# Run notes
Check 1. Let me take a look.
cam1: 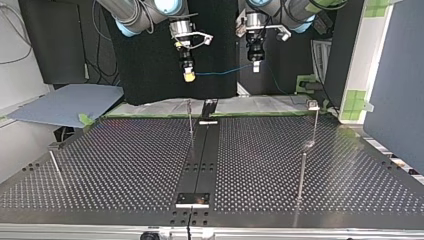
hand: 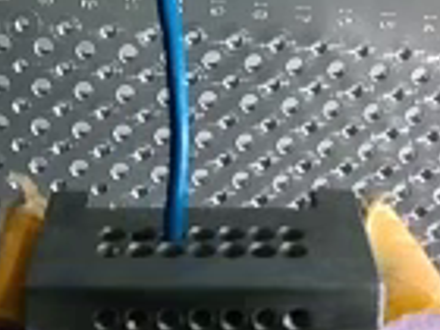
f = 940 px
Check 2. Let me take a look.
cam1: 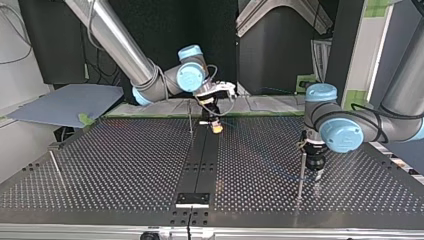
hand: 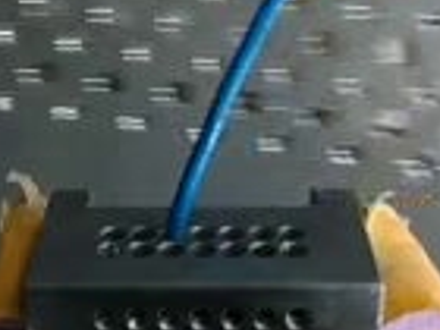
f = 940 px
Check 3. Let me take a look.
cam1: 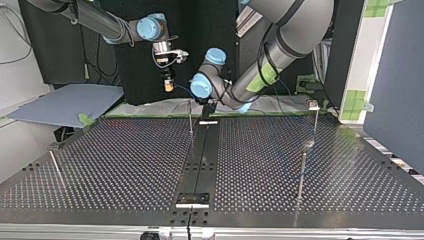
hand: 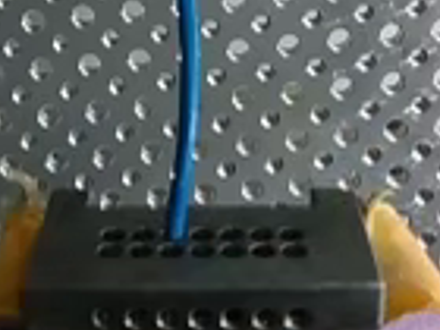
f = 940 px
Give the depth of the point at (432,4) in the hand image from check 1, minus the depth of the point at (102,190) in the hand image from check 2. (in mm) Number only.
167
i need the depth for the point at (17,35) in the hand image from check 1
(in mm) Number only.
437
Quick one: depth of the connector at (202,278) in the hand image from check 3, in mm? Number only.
106
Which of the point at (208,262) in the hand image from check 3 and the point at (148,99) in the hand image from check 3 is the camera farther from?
point at (148,99) in the hand image from check 3
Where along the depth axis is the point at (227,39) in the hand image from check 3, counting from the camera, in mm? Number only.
372
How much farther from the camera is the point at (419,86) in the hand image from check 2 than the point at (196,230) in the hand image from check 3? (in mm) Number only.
143
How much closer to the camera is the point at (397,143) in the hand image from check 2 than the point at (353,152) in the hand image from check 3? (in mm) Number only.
128
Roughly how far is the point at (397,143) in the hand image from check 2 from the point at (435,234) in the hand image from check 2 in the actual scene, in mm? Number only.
28
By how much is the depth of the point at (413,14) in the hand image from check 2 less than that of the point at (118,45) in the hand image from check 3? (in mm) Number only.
118
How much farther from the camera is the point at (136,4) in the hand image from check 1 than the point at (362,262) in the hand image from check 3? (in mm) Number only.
324
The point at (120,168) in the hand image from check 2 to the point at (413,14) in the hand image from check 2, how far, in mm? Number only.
92
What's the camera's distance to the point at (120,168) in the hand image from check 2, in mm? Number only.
272
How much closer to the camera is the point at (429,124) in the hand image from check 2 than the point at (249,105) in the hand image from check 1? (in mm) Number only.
198
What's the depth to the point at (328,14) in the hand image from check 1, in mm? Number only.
440
